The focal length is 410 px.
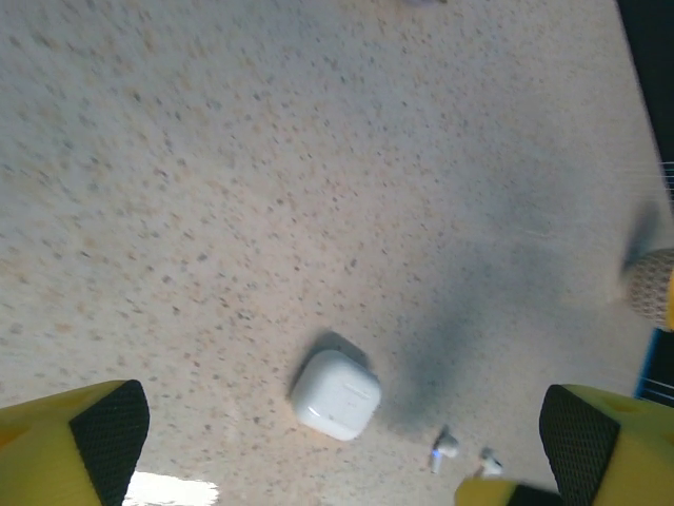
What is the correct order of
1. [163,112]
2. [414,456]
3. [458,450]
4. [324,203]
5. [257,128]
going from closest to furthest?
1. [163,112]
2. [257,128]
3. [324,203]
4. [414,456]
5. [458,450]

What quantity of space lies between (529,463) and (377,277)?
35.5 cm

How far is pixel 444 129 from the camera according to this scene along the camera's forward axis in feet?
0.952

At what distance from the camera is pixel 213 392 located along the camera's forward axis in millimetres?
206

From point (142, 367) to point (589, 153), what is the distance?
18.89 inches

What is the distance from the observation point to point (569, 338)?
1.593 feet

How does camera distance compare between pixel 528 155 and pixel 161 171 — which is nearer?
pixel 161 171

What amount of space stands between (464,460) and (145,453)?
0.960 ft

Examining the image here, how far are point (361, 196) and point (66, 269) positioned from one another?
0.157 meters

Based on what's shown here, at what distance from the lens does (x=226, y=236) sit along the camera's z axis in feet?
0.654

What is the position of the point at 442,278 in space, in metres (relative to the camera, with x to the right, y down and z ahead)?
(0.081, 0.020, 0.313)

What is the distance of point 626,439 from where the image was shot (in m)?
0.068

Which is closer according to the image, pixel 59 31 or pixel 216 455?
pixel 59 31

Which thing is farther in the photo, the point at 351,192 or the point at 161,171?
the point at 351,192

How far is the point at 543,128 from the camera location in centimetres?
37.8

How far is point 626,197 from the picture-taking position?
54.2cm

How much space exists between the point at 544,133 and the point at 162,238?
0.353m

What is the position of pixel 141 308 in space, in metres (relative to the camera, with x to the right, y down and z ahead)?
(-0.086, 0.025, 0.179)

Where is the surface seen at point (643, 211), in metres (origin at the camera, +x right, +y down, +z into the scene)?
(0.452, -0.060, 0.597)

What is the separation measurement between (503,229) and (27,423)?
0.354 m

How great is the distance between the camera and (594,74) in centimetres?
43.0

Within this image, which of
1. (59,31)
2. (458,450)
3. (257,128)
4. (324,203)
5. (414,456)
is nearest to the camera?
(59,31)

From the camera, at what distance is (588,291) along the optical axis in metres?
0.503
